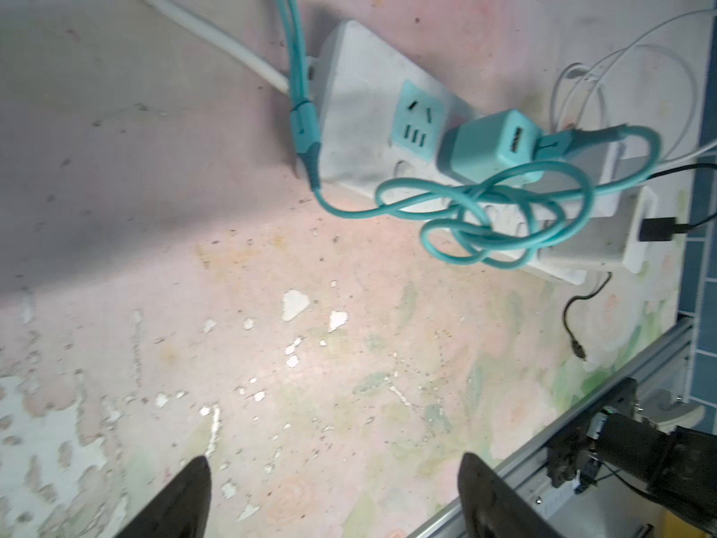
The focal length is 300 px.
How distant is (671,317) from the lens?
1.726 ft

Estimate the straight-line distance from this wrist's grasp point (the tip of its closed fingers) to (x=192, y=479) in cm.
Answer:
4.1

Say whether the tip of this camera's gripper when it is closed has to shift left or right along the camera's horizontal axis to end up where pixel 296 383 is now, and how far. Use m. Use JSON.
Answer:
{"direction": "left", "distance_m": 0.036}

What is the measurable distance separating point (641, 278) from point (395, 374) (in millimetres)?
418

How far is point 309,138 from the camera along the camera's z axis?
15.3 centimetres

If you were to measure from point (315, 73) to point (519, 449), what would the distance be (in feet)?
1.353

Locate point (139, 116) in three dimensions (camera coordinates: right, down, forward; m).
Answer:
(-0.107, -0.069, 0.142)

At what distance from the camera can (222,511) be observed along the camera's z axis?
185 mm

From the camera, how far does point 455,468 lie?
30.4 centimetres

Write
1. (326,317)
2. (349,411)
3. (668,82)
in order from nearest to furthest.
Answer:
(326,317) < (349,411) < (668,82)

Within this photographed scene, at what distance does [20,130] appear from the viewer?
4.80 inches

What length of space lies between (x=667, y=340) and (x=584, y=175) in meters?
0.597

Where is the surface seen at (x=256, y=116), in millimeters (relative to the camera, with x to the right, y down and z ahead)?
(-58, -79, 170)

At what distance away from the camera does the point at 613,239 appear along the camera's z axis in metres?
0.231

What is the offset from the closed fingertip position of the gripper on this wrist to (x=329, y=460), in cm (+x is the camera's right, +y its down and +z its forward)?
(-1.5, 8.3, 13.3)

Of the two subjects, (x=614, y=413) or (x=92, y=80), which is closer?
(x=92, y=80)

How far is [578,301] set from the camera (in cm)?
37.5

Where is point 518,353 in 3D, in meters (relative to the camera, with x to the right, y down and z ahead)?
(0.168, 0.086, 0.330)

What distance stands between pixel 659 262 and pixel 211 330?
23.45 inches

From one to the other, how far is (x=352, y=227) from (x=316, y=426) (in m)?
0.137

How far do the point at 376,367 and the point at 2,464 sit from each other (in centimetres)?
21.8

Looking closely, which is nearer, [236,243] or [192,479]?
[192,479]

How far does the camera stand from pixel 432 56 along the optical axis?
224 millimetres

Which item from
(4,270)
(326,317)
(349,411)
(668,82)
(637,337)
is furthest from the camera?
(637,337)

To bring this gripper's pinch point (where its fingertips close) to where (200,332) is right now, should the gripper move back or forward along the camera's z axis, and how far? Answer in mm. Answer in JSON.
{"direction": "forward", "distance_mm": 76}

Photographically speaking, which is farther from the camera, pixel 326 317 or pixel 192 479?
pixel 326 317

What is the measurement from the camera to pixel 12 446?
0.128 meters
